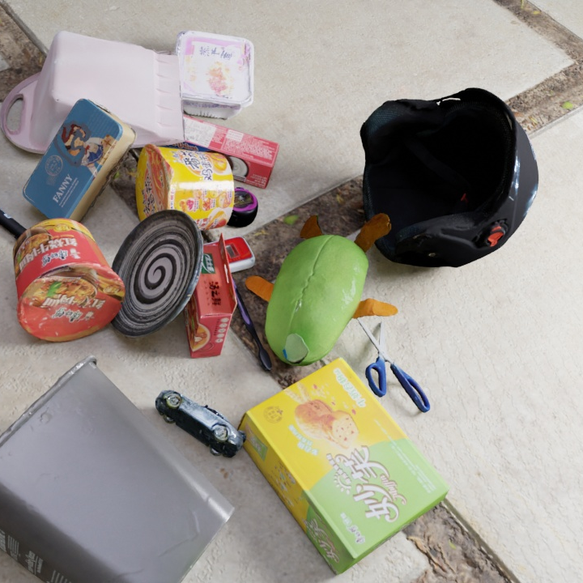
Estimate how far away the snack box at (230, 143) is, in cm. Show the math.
Endpoints: (183, 137), (273, 166)
Actual span: about 15.0 cm
Span in pixels = sqrt((273 - 183)^2 + (166 - 137)^2) = 95 px
Focal length: about 740 px
Depth = focal length * actual span / span in pixels = 740 * 15.0 / 95 = 116.8 cm
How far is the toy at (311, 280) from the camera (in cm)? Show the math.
Endpoints: (266, 309), (397, 309)
Actual span: about 17.8 cm
Span in pixels = 397 - 266 = 131 px
Depth = focal length * actual span / span in pixels = 740 * 17.8 / 131 = 100.5 cm
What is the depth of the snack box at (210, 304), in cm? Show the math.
Endpoints: (224, 240), (191, 357)
Actual span: about 15.8 cm
Span in pixels = sqrt((224 - 191)^2 + (357 - 240)^2) = 122 px
Depth = focal length * actual span / span in pixels = 740 * 15.8 / 122 = 95.8 cm
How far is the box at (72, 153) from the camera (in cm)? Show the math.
Endpoints: (111, 113), (44, 215)
Actual span: about 17.3 cm
Span in pixels = sqrt((111 - 44)^2 + (215 - 113)^2) = 122 px
Depth = focal length * actual span / span in pixels = 740 * 17.3 / 122 = 104.9 cm
